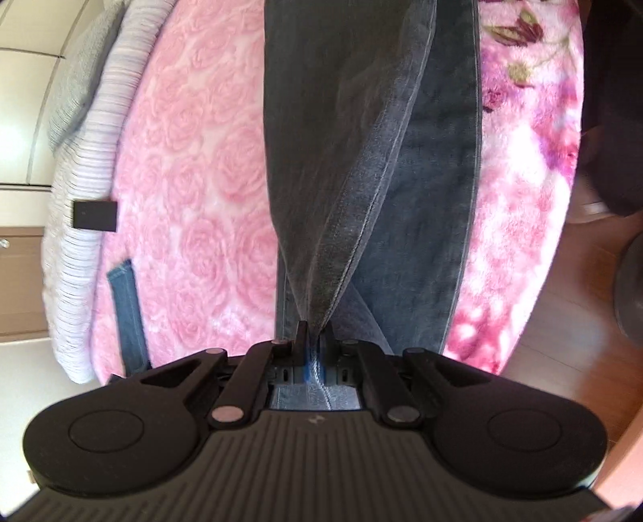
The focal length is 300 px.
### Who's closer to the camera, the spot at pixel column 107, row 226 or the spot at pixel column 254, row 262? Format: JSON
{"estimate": "spot at pixel column 254, row 262"}

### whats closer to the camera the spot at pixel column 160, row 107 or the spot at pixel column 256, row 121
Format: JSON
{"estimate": "spot at pixel column 256, row 121"}

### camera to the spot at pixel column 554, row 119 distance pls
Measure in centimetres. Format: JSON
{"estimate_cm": 14.0}

